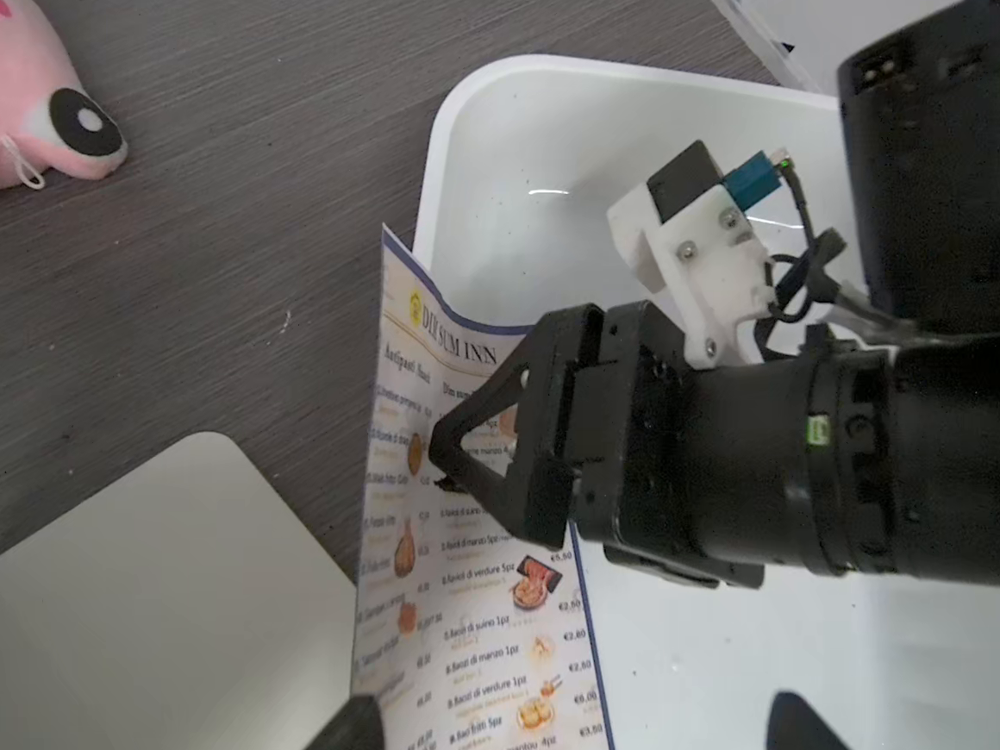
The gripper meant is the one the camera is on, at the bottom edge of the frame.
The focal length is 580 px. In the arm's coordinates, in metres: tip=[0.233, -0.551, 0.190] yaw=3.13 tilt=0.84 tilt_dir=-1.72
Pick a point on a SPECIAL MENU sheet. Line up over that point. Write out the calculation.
SPECIAL MENU sheet: at (475, 656)
Going straight down, the gripper lands at: (504, 671)
Error right in the image ≈ -0.012 m
Error up in the image ≈ 0.006 m
Image right, in the arm's axes = (cos(yaw), sin(yaw)) = (cos(3.13), sin(3.13)) = (-1.000, 0.012)
Image up, in the arm's axes = (-sin(yaw), cos(yaw)) = (-0.012, -1.000)
Move = error right × image right + error up × image up = -0.012 × (-1.000, 0.012) + 0.006 × (-0.012, -1.000) = (0.012, -0.006) m
New position = tip + move = (0.233, -0.551) + (0.012, -0.006) = (0.245, -0.557) m
Length of the move = √(0.012² + (-0.006)²) = 0.013 m
Lined up already (within 0.02 m)? 0.013 < 0.02, so yes
